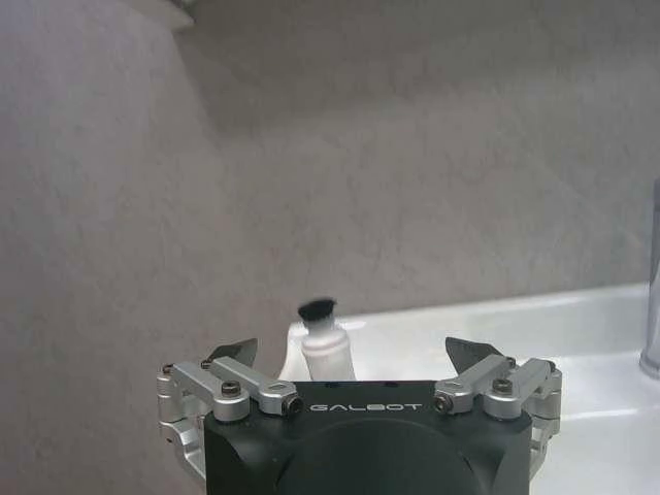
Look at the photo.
Taking depth into account, what's the distance between the black cap seen at column 317, row 308 and the spot at column 556, row 454 (metres)?
0.249
what depth is the black cap seen at column 317, row 308 at
In metres, please.
0.317
The spot at column 134, row 216 or the spot at column 624, row 264, which one's closer?
spot at column 624, row 264
how much farther is the spot at column 636, row 345 compared to the spot at column 556, row 454
In metres, please.
0.063
Determine the distance from the spot at column 134, row 216 to the spot at column 540, row 177. In metres, please.
0.478
What's the depth to the spot at column 540, row 177 (metres)?
0.426
